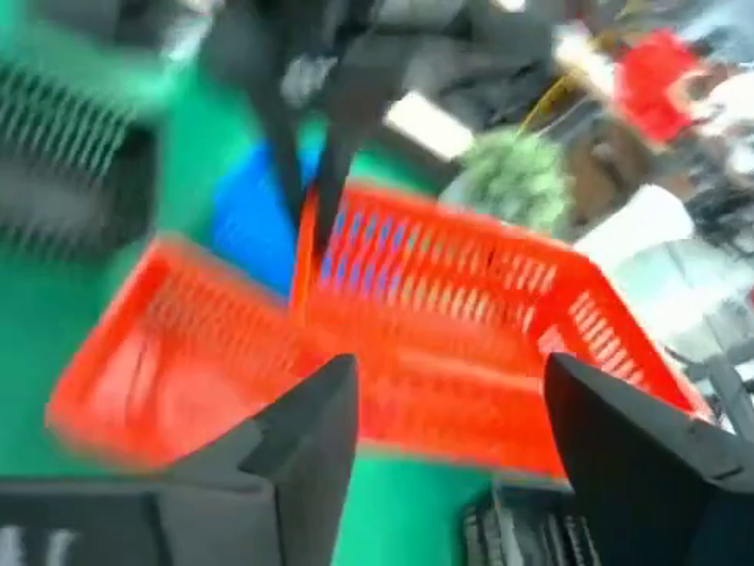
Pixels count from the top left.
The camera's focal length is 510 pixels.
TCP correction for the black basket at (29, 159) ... 255 mm to the left, 18 mm up
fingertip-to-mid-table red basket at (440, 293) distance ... 190 mm
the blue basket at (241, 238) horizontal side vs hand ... left
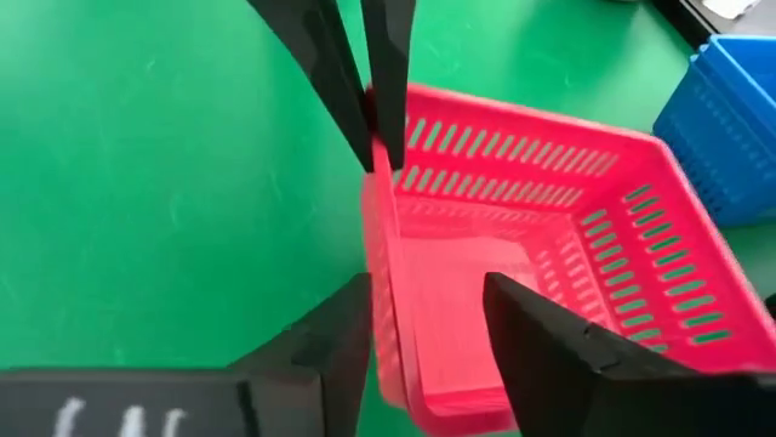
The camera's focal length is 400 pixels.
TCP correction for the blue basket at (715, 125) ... 193 mm to the right, 27 mm up
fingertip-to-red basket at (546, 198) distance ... 111 mm
